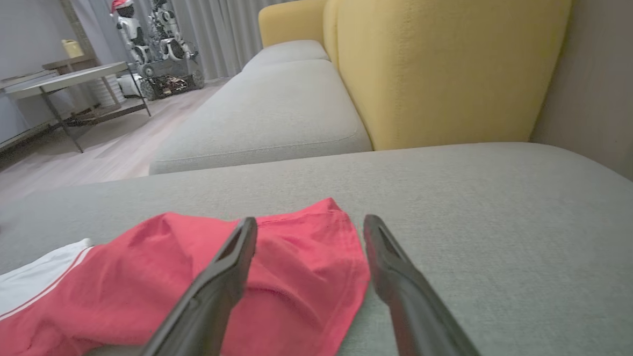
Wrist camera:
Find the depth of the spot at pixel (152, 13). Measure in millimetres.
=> 2978 millimetres
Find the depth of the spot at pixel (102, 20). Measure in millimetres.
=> 3290 millimetres
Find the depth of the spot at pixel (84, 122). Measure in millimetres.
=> 2128 millimetres
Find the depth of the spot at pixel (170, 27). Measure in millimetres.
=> 2990 millimetres
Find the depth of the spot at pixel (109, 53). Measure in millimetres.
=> 3443 millimetres
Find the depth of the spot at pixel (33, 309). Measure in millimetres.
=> 203 millimetres
